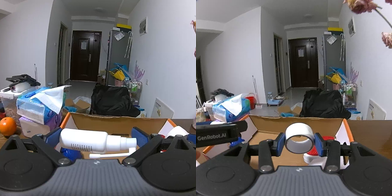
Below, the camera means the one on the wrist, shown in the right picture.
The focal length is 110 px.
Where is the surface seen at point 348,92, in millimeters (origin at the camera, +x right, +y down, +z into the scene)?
(825, -102, 1570)

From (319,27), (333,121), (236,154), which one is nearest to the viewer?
(236,154)

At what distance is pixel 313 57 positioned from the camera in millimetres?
4198

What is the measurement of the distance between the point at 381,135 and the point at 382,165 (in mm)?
362

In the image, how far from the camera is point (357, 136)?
0.310 meters

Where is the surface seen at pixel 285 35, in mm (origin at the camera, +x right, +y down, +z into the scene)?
(-362, -2513, 4048)

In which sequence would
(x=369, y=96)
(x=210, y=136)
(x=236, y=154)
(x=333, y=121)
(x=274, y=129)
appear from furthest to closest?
(x=369, y=96), (x=274, y=129), (x=333, y=121), (x=210, y=136), (x=236, y=154)

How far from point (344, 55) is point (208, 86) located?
13.989 feet

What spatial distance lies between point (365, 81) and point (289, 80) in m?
3.545

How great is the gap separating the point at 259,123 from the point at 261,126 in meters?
0.012

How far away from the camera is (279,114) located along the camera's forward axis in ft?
5.744

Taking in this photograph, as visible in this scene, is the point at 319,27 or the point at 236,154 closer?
the point at 236,154

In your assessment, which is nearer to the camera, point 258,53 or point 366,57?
point 366,57

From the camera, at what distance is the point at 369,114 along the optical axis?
1.079 m

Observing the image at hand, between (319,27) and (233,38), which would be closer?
(233,38)

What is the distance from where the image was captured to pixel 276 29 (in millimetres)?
3146

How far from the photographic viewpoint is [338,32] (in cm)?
234.3

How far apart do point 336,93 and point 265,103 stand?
75.09 inches

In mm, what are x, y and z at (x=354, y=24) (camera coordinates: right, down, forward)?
(971, -1260, 1355)

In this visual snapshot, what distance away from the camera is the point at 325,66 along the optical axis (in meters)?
2.610

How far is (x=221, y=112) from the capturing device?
0.328 meters

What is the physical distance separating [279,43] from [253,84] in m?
1.988

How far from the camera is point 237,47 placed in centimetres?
245.3
